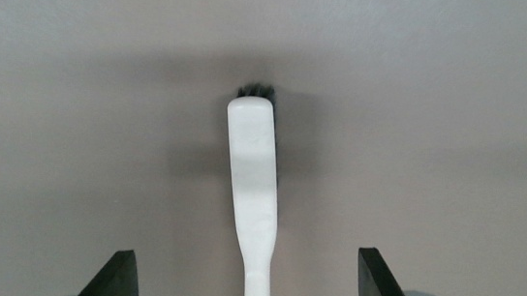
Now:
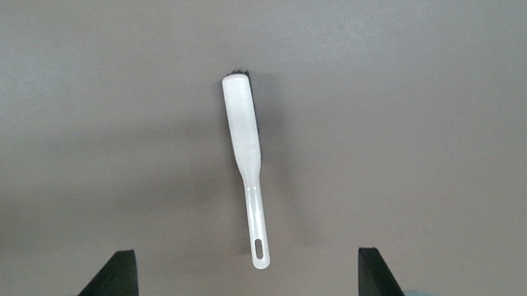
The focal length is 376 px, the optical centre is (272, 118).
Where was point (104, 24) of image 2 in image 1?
out of view
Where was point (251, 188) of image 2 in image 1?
[255, 276]
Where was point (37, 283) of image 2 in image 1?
out of view
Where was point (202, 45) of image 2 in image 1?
[204, 35]
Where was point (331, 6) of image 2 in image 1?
out of view
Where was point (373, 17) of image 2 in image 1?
[498, 22]
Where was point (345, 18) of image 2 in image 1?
[449, 18]
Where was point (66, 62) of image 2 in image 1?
out of view
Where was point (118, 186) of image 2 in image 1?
[62, 228]
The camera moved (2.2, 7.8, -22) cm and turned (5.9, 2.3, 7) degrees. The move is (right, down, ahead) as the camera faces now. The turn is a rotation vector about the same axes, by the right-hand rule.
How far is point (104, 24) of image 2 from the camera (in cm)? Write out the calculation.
Match in image 1: out of view, so can't triangulate
Depth ≈ 56.4 cm
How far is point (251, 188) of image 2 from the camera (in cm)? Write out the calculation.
Match in image 1: (255, 276)
Lens distortion: small
Corrected for the turn = (255, 276) rotated by (-5.9, -2.3, -7) degrees = (261, 326)
Parallax in y = 326 - 188 = 138 px
Pixels from centre = 326 - 118 = 208 px
Depth = (focal length * move down - pixels from centre * move ahead) / parallax = (376 * 7.8 - 208 * (-22)) / 138 = (2932.8 - (-4576)) / 138 = 7508.8 / 138 = 54.4 cm
